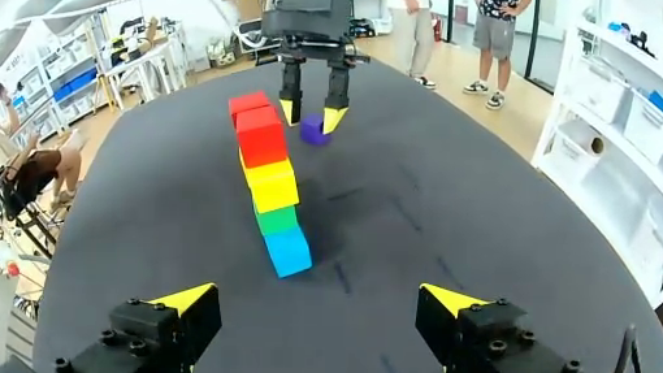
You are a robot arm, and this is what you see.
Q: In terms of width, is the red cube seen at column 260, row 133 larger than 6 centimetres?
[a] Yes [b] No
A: b
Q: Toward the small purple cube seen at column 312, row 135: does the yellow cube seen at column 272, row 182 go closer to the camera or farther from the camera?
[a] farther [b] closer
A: a
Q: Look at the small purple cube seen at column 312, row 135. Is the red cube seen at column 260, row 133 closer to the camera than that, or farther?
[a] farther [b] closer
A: b
